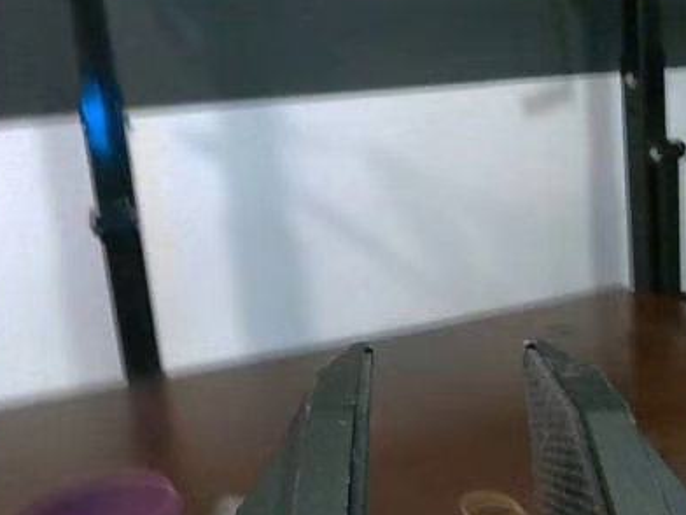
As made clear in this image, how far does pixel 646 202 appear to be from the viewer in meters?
1.032

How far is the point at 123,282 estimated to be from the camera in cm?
87.6

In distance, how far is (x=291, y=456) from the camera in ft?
0.259

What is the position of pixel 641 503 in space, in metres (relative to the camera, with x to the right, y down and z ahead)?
(0.031, 0.025, 0.070)

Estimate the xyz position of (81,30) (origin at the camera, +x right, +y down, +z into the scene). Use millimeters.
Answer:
(-302, -261, 831)

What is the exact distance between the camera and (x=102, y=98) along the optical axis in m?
0.834

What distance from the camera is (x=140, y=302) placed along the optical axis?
0.882 m

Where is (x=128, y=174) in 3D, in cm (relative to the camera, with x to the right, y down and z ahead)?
(-25.7, -9.9, 85.9)

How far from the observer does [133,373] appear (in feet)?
2.906

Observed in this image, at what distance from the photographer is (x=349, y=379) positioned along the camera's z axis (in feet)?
0.312

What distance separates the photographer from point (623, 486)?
0.238 ft

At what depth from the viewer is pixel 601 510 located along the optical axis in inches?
2.82

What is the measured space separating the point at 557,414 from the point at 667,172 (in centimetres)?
104.1
